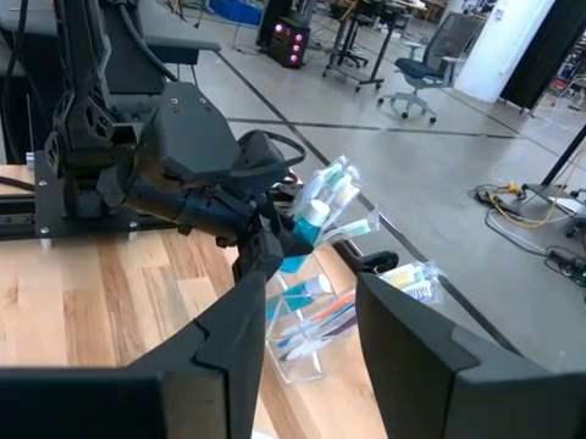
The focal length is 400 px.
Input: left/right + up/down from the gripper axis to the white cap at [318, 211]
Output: 1.6 inches to the right and 3.9 inches down.
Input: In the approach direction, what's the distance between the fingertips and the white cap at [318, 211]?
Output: Around 13.6 inches.
